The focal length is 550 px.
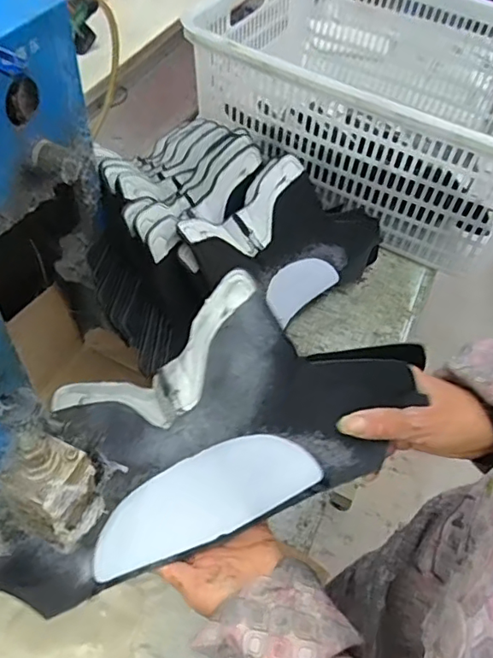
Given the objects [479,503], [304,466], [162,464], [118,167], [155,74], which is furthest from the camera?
[155,74]

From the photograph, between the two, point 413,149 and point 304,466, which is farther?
point 413,149

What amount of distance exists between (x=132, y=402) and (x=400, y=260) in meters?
0.518

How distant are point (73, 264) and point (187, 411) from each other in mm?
299

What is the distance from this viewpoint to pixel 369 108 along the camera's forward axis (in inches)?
27.51

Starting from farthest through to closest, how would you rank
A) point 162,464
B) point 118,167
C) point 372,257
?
point 372,257
point 118,167
point 162,464

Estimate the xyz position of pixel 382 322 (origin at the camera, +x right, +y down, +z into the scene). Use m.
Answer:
(0.193, -0.008, 0.786)

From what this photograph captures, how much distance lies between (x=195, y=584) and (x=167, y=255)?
336 millimetres

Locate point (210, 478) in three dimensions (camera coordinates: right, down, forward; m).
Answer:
(-0.029, 0.122, 0.440)

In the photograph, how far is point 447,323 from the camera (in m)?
1.922

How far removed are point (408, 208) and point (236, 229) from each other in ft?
0.866

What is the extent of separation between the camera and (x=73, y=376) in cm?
77.5

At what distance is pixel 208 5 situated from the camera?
0.831 metres

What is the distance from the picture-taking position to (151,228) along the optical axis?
0.603 meters

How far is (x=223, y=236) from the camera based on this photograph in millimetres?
665

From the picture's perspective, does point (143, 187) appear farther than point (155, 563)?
Yes

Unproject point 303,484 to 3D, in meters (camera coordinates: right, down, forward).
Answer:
(0.042, 0.115, 0.403)

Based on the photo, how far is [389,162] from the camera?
0.751 m

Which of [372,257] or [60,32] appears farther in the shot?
[372,257]

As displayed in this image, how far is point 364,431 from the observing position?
0.391 meters

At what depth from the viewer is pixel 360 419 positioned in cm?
39.2

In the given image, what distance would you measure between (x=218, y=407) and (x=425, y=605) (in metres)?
0.216

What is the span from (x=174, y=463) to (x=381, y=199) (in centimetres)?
51.6
